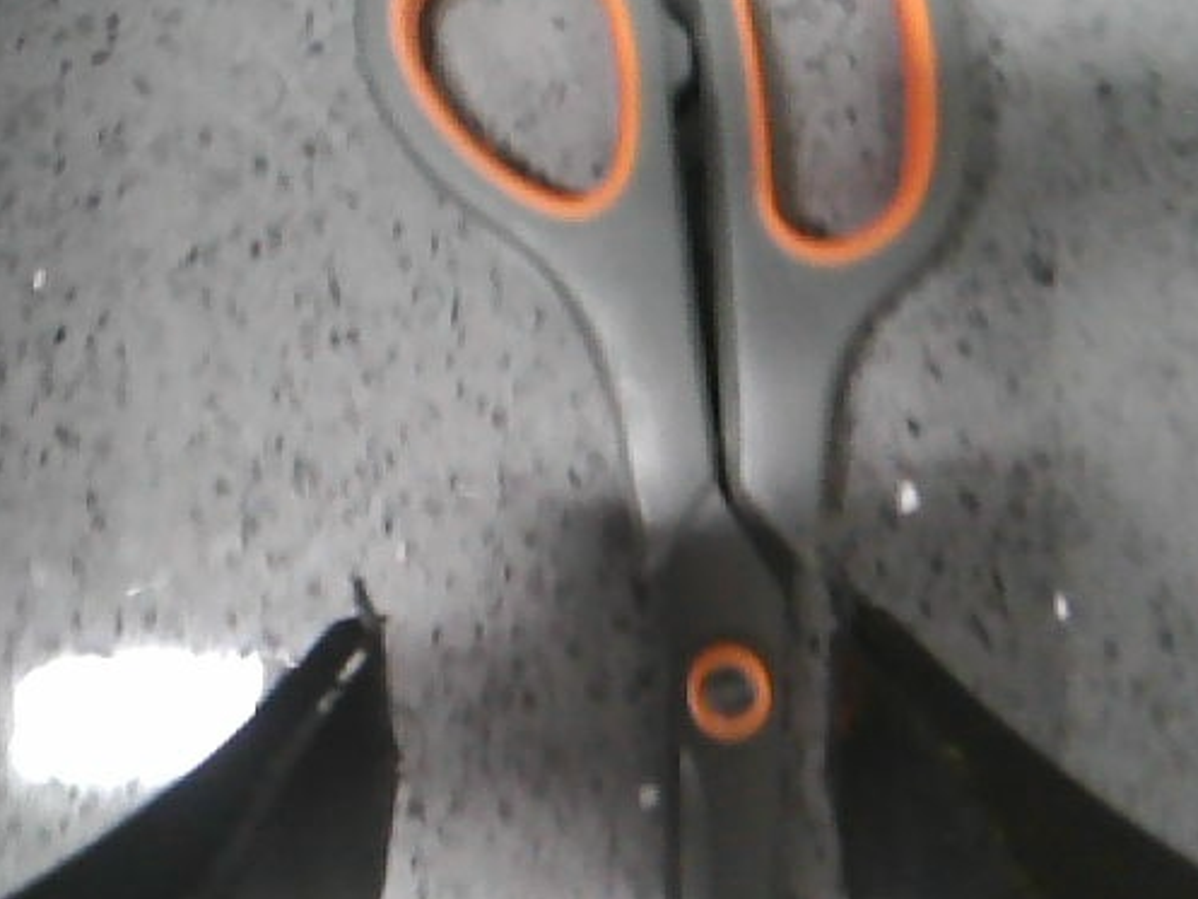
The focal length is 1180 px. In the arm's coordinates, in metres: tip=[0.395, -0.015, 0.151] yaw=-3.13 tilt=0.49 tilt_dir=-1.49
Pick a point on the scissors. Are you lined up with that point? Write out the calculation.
Scissors: pixel (724, 355)
Where the gripper would land: (628, 653)
Offset right in the picture ≈ 0.014 m
Offset up in the picture ≈ 0.039 m
Picture right, in the arm's axes = (cos(yaw), sin(yaw)) = (cos(-3.13), sin(-3.13)) = (-1.000, -0.012)
Picture up, in the arm's axes = (-sin(yaw), cos(yaw)) = (0.012, -1.000)
Move = offset right × picture right + offset up × picture up = 0.014 × (-1.000, -0.012) + 0.039 × (0.012, -1.000) = (-0.014, -0.039) m
Target = tip + move = (0.395, -0.015) + (-0.014, -0.039) = (0.381, -0.054) m
Length of the move = √((-0.014)² + (-0.039)²) = 0.041 m
Lined up (within 0.02 m)? 0.041 ≥ 0.02, so no
